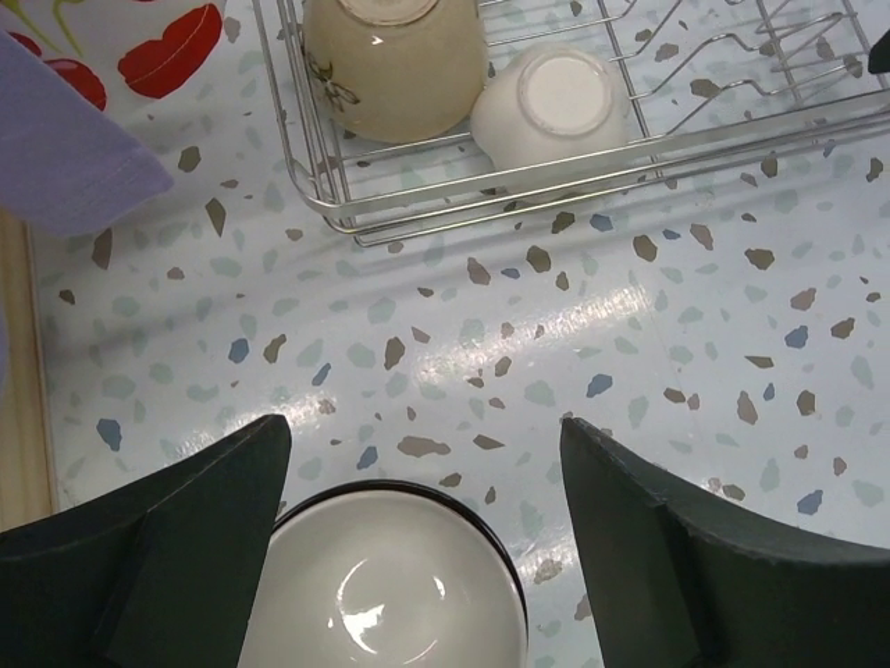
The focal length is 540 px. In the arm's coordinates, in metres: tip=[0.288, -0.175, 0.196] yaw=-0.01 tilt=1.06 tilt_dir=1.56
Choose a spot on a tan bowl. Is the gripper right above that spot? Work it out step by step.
Tan bowl: at (398, 64)
Where the gripper would land: (432, 445)
Gap right in the image ≈ -0.020 m
Gap up in the image ≈ 0.201 m
Image right, in the arm's axes = (cos(yaw), sin(yaw)) = (cos(-0.01), sin(-0.01)) = (1.000, -0.010)
Image up, in the arm's axes = (-sin(yaw), cos(yaw)) = (0.010, 1.000)
Move = gap right × image right + gap up × image up = -0.020 × (1.000, -0.010) + 0.201 × (0.010, 1.000) = (-0.018, 0.201) m
New position = tip + move = (0.288, -0.175) + (-0.018, 0.201) = (0.270, 0.026) m
Length of the move = √((-0.018)² + 0.201²) = 0.202 m
Lined up (within 0.02 m)? 0.202 ≥ 0.02, so no
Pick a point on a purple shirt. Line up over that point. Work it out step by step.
Purple shirt: at (57, 153)
Where the gripper would land: (432, 445)
Gap right in the image ≈ -0.128 m
Gap up in the image ≈ 0.094 m
Image right, in the arm's axes = (cos(yaw), sin(yaw)) = (cos(-0.01), sin(-0.01)) = (1.000, -0.010)
Image up, in the arm's axes = (-sin(yaw), cos(yaw)) = (0.010, 1.000)
Move = gap right × image right + gap up × image up = -0.128 × (1.000, -0.010) + 0.094 × (0.010, 1.000) = (-0.127, 0.095) m
New position = tip + move = (0.288, -0.175) + (-0.127, 0.095) = (0.161, -0.080) m
Length of the move = √((-0.127)² + 0.095²) = 0.159 m
Lined up to begin with (within 0.02 m)? 0.159 ≥ 0.02, so no
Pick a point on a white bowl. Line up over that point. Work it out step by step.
White bowl: at (555, 106)
Where the gripper would land: (432, 445)
Gap right in the image ≈ 0.067 m
Gap up in the image ≈ 0.183 m
Image right, in the arm's axes = (cos(yaw), sin(yaw)) = (cos(-0.01), sin(-0.01)) = (1.000, -0.010)
Image up, in the arm's axes = (-sin(yaw), cos(yaw)) = (0.010, 1.000)
Move = gap right × image right + gap up × image up = 0.067 × (1.000, -0.010) + 0.183 × (0.010, 1.000) = (0.069, 0.182) m
New position = tip + move = (0.288, -0.175) + (0.069, 0.182) = (0.357, 0.007) m
Length of the move = √(0.069² + 0.182²) = 0.195 m
Lined up to begin with (within 0.02 m)? 0.195 ≥ 0.02, so no
